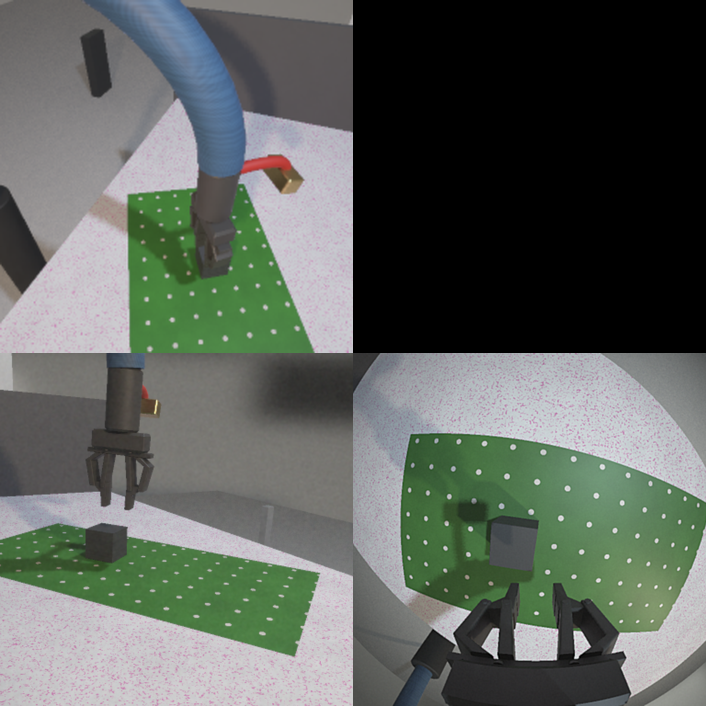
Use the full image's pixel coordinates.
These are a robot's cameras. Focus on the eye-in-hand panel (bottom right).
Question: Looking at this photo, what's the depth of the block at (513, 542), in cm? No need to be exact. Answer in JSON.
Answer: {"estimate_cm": 17}

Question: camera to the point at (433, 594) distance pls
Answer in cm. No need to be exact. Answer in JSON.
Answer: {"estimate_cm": 26}

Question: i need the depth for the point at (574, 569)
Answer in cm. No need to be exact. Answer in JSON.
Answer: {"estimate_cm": 23}

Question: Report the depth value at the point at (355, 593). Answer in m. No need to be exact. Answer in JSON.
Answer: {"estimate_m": 1.49}

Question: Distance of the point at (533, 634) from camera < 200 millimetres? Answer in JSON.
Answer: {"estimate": false}

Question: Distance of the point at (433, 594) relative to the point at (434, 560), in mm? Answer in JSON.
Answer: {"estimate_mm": 68}

